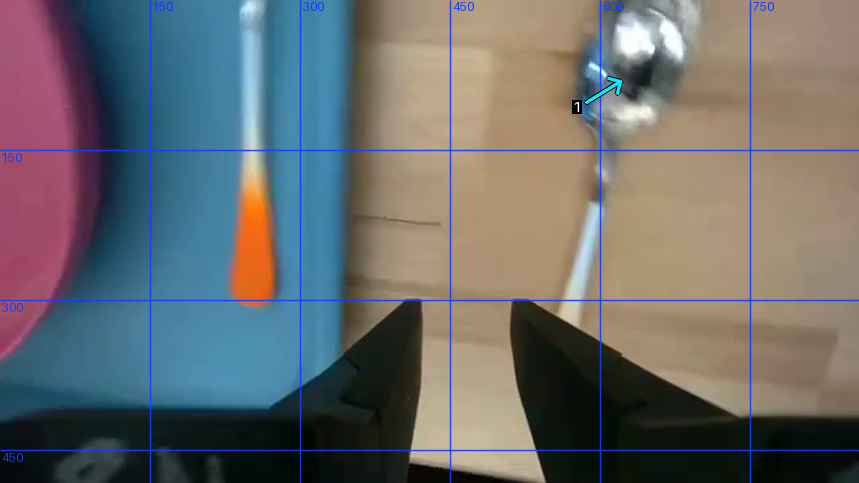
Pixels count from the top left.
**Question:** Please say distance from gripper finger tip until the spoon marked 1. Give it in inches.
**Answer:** 3.8 inches.

